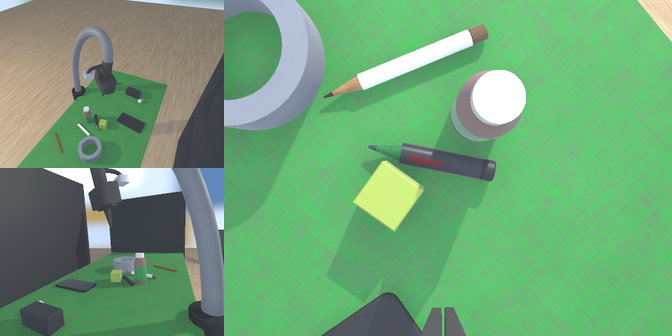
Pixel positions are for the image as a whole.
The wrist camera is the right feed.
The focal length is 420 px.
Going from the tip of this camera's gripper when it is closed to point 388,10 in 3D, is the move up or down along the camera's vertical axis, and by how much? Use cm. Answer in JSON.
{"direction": "up", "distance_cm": 17.4}

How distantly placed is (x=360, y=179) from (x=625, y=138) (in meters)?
0.221

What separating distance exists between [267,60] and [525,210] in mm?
239

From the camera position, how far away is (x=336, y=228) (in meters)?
0.335

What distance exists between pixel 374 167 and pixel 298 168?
0.060 m

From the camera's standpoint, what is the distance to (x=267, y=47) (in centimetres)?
32.9

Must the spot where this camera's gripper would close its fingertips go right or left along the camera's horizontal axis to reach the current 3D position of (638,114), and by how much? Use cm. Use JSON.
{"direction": "right", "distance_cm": 15.9}

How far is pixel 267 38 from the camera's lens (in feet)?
1.078

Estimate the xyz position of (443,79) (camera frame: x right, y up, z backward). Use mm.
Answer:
(-4, 72, -336)

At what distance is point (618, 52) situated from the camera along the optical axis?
1.126 ft

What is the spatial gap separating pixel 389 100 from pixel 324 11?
8.6 centimetres

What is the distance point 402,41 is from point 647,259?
27.1 centimetres

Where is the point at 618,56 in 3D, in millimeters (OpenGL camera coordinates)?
(141, 92, -343)

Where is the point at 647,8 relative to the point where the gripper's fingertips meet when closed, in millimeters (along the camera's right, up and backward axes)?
(465, 419, -829)

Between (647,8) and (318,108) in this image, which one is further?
(647,8)

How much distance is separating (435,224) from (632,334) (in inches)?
7.49

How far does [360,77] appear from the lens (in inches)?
12.63

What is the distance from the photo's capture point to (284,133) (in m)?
0.331

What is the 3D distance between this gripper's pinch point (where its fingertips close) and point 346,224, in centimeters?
21.3

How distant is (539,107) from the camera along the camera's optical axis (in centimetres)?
34.1

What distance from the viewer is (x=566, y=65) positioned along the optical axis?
34.1 centimetres

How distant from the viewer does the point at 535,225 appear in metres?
0.344

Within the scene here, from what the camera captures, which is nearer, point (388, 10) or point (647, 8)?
point (388, 10)

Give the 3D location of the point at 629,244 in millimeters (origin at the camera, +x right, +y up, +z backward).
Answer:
(152, -64, -348)
